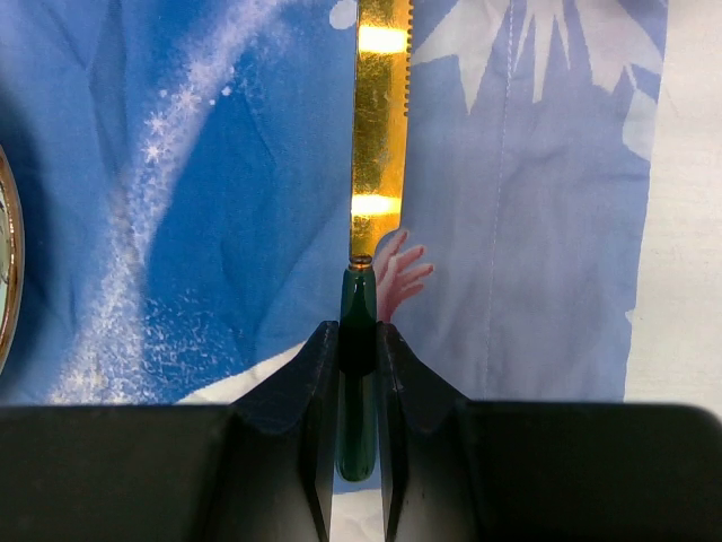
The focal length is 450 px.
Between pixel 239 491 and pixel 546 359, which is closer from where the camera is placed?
pixel 239 491

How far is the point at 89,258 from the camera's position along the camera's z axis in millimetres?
162

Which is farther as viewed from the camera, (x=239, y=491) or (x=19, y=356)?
(x=19, y=356)

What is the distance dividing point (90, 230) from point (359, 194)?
0.333ft

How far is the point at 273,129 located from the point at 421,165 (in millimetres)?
53

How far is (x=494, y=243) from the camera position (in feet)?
0.513

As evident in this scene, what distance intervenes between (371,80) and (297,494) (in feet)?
0.361

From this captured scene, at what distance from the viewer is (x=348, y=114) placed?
0.499 ft

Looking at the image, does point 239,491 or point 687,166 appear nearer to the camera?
point 239,491

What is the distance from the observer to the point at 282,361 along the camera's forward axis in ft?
0.541

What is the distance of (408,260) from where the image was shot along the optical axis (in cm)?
15.8

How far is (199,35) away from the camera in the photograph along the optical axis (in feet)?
0.495

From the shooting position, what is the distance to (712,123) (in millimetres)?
151

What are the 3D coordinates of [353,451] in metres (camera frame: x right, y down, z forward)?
(-0.001, 0.059, 0.143)

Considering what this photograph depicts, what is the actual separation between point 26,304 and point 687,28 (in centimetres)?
25.4

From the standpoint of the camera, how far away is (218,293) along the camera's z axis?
6.38 inches

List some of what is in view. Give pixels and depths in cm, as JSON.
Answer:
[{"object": "gold-bladed knife", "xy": [378, 136], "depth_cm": 13.1}, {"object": "mat", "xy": [204, 226], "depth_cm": 15.9}]

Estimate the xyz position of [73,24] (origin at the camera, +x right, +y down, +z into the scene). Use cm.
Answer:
(-9.8, -8.5, 15.2)
